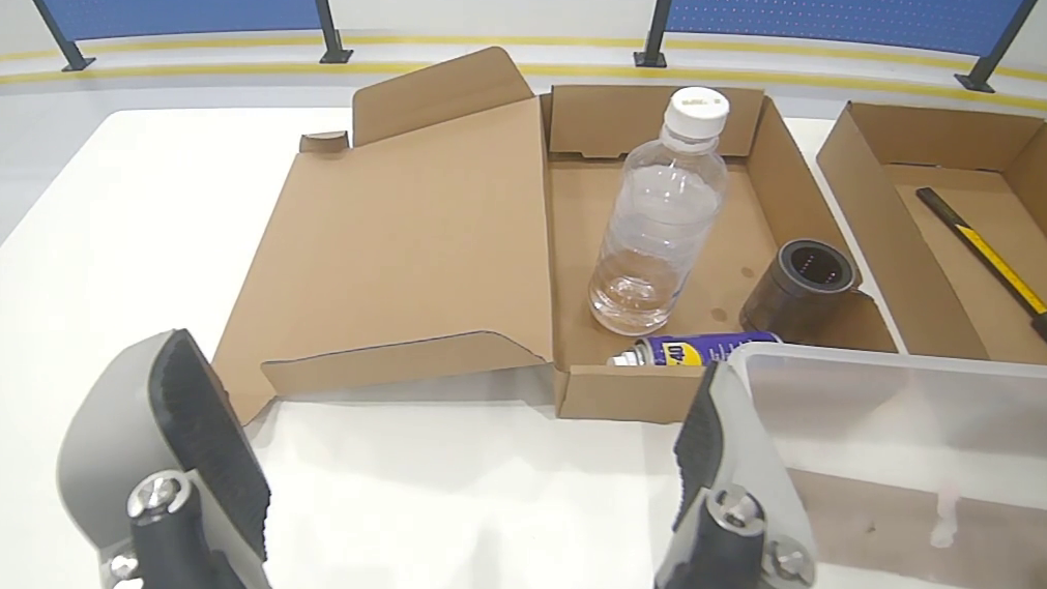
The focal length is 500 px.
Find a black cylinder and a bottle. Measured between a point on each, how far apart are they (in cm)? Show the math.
Black cylinder: pixel (810, 275), depth ≈ 35.0 cm
Bottle: pixel (672, 192), depth ≈ 28.3 cm
Offset across the image ≈ 13.7 cm
Depth offset = 35.0 - 28.3 = 6.7 cm
Straight-line distance = √(offset across the image² + depth offset²) = √(13.7² + 6.7²) = 15.3 cm
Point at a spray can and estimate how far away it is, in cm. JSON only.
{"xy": [658, 348], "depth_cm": 33.4}
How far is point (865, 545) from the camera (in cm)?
29.4
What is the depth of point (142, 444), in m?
0.09
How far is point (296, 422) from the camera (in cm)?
36.9
